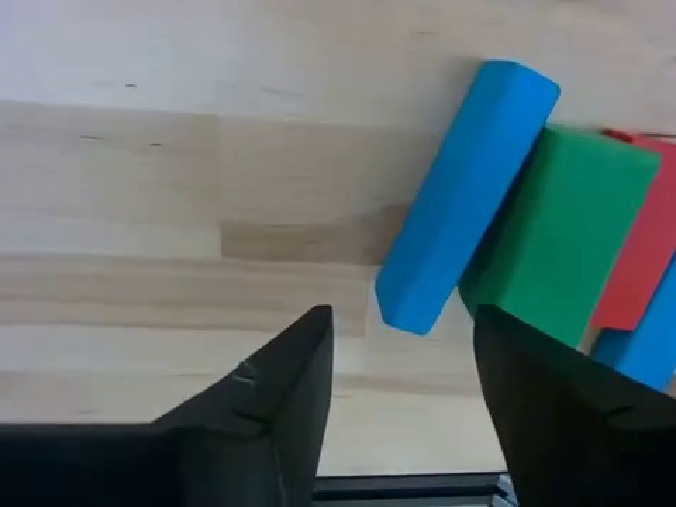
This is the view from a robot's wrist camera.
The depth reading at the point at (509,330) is 8.8 centimetres.
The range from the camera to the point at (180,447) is 3.5 centimetres.
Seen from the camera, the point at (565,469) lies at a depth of 6.8 centimetres.
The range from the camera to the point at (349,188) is 14.0 centimetres.
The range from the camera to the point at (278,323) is 16.3 centimetres.
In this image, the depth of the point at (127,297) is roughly 15.8 centimetres.
